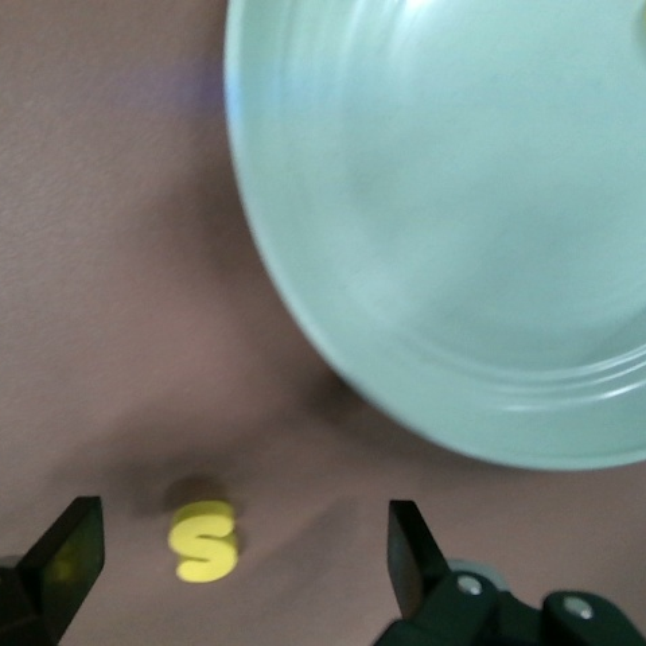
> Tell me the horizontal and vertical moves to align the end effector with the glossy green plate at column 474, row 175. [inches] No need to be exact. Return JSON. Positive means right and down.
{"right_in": 3, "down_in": -4}
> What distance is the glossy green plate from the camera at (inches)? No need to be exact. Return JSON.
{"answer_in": 6}
